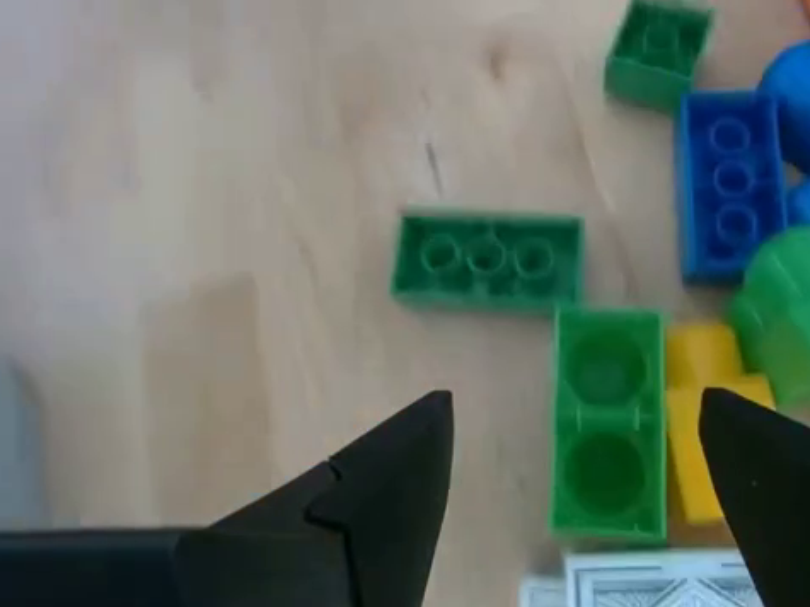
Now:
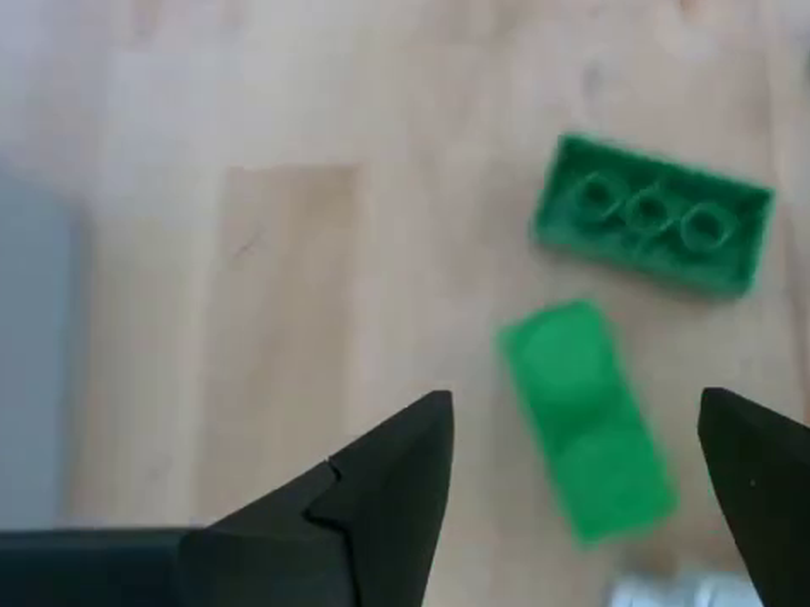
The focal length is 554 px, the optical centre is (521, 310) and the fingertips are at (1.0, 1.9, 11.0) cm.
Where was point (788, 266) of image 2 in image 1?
[622, 276]
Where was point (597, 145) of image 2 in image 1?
[432, 214]
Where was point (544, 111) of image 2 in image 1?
[392, 191]
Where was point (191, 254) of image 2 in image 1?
[124, 383]
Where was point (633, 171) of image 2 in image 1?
[468, 227]
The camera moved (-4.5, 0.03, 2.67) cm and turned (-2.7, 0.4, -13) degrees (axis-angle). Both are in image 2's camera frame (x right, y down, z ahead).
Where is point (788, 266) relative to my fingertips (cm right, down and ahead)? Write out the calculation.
Same point in image 1: (622, 276)
Lens distortion: small
Without the rotation = (622, 276) rotated by (2.7, -0.4, 13) degrees = (626, 273)
Disparity in x = 626 - 788 = -162 px
Pixels from centre = 626 - 521 = 105 px
Depth = (focal length · move right - pixels from centre · move ahead) / disparity = (554 · (-4.5) - 105 · 2.67) / (-162) = (-2493 - 280.35) / (-162) = -2773.35 / (-162) = 17.1 cm
Right of the camera = (x - centre x) · depth / focal length = (788 - 521) · 17.1 / 554 = 8.2 cm
Down from the camera = (y - centre y) · depth / focal length = (266 - 310) · 17.1 / 554 = -1.4 cm
Offset = (right, down, depth) - fingertips = (8.2, -1.4, 17.1) - (1.0, 1.9, 11.0) = (7.2, -3.3, 6.1) cm
Between the fingers? no
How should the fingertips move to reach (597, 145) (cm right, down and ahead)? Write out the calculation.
Same point in image 1: (432, 214)
Lens distortion: small
Without the rotation = (432, 214) rotated by (2.7, -0.4, 13) degrees = (454, 169)
Disparity in x = 454 - 597 = -143 px
Pixels from centre = 454 - 521 = -67 px
Depth = (focal length · move right - pixels from centre · move ahead) / disparity = (554 · (-4.5) - (-67) · 2.67) / (-143) = (-2493 - (-178.89)) / (-143) = -2314.11 / (-143) = 16.2 cm
Right of the camera = (x - centre x) · depth / focal length = (597 - 521) · 16.2 / 554 = 2.2 cm
Down from the camera = (y - centre y) · depth / focal length = (145 - 310) · 16.2 / 554 = -4.8 cm
Offset = (right, down, depth) - fingertips = (2.2, -4.8, 16.2) - (1.0, 1.9, 11.0) = (1.2, -6.7, 5.2) cm
Between the fingers? no
